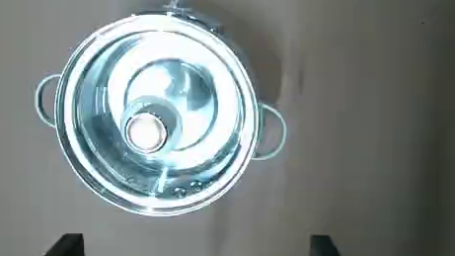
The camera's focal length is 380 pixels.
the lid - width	10 inches
